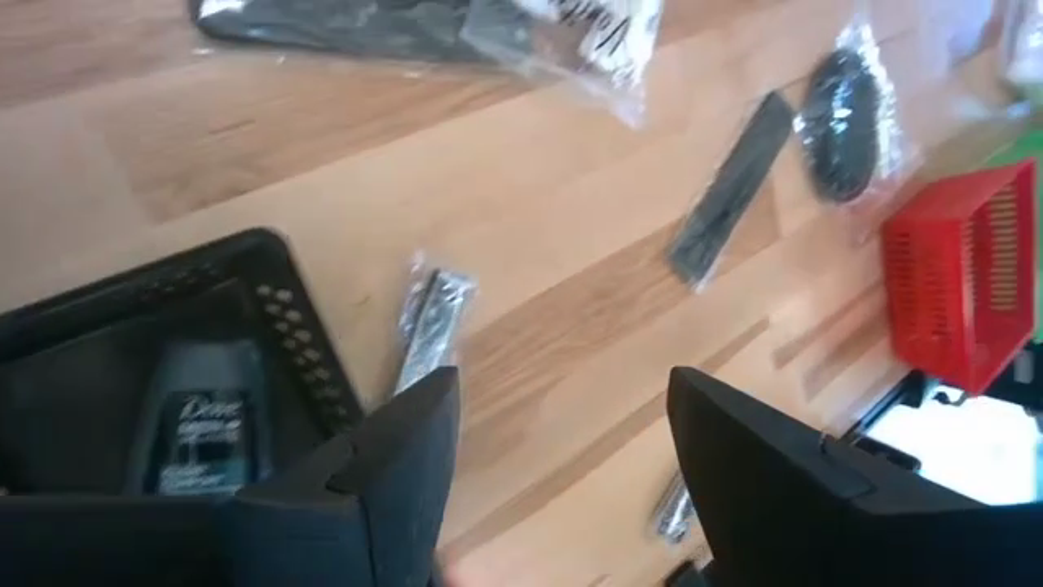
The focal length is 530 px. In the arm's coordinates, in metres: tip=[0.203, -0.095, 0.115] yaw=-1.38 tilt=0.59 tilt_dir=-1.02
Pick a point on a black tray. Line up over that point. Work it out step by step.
Black tray: at (79, 397)
Going straight down, the gripper lands at: (384, 305)
Gap right in the image: about -0.100 m
Gap up in the image: about -0.020 m
Image right, in the arm's axes = (cos(yaw), sin(yaw)) = (cos(-1.38), sin(-1.38)) = (0.190, -0.982)
Image up, in the arm's axes = (-sin(yaw), cos(yaw)) = (0.982, 0.190)
Move = gap right * image right + gap up * image up = -0.100 * (0.190, -0.982) + (-0.020) * (0.982, 0.190) = (-0.039, 0.094) m
New position = tip + move = (0.203, -0.095) + (-0.039, 0.094) = (0.164, -0.001) m
Distance to move = sqrt((-0.039)^2 + 0.094^2) = 0.102 m
Lined up already (within 0.02 m)? 0.102 >= 0.02, so no
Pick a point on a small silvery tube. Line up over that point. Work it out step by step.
Small silvery tube: at (432, 318)
Going straight down, the gripper lands at: (384, 305)
Gap right in the image: about 0.019 m
Gap up in the image: about -0.006 m
Image right, in the arm's axes = (cos(yaw), sin(yaw)) = (cos(-1.38), sin(-1.38)) = (0.190, -0.982)
Image up, in the arm's axes = (-sin(yaw), cos(yaw)) = (0.982, 0.190)
Move = gap right * image right + gap up * image up = 0.019 * (0.190, -0.982) + (-0.006) * (0.982, 0.190) = (-0.002, -0.020) m
New position = tip + move = (0.203, -0.095) + (-0.002, -0.020) = (0.201, -0.115) m
Distance to move = sqrt((-0.002)^2 + (-0.020)^2) = 0.02010 m
Lined up already (within 0.02 m)? 0.02010 >= 0.02, so no
